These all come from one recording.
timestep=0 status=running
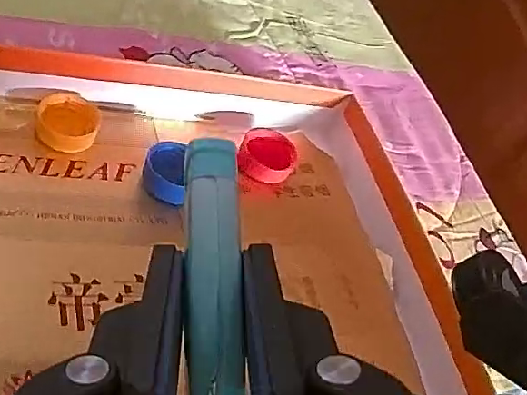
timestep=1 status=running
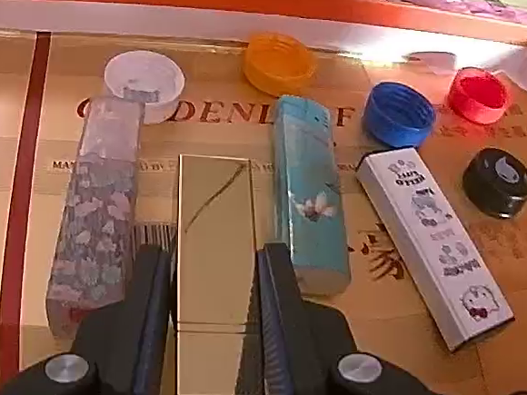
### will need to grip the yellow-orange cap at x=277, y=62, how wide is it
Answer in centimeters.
3 cm.

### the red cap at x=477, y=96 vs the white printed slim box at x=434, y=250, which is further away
The red cap.

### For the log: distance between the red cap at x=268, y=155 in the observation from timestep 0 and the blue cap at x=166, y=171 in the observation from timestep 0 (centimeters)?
7 cm.

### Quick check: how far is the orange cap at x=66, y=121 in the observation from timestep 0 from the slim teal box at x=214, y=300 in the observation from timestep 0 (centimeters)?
16 cm.

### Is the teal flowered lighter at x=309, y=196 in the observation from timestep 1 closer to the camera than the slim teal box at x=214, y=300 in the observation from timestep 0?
No.

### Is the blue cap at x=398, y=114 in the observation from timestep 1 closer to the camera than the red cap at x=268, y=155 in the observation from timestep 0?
Yes.

